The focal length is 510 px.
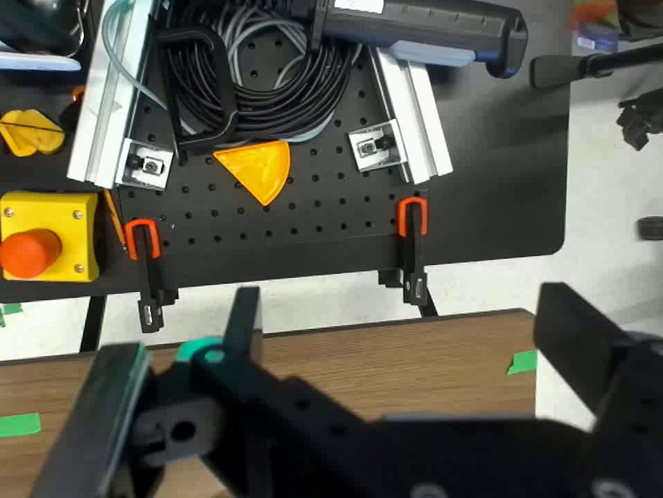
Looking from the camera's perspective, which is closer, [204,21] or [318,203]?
[204,21]

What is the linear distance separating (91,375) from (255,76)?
1.398 feet

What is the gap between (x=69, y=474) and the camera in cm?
7.9

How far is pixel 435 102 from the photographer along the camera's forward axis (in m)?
0.517

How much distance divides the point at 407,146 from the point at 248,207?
0.165m

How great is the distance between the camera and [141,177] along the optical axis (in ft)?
1.554

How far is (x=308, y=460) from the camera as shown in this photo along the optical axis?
8.1cm

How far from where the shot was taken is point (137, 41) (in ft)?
1.413

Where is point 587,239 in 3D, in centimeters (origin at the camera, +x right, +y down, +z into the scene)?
(68.5, -2.5, 138.6)

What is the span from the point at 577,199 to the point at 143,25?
4.044 ft

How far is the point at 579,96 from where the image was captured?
1.307 meters

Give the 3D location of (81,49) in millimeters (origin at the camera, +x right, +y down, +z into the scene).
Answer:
(-220, -175, 438)

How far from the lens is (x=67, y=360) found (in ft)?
1.771

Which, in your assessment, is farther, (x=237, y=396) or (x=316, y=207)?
(x=316, y=207)

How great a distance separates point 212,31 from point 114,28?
0.084 meters

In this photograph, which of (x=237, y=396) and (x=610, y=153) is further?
(x=610, y=153)

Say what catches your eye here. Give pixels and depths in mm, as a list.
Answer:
- desk (420, 353): 595 mm

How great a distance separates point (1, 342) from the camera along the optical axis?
1230 mm
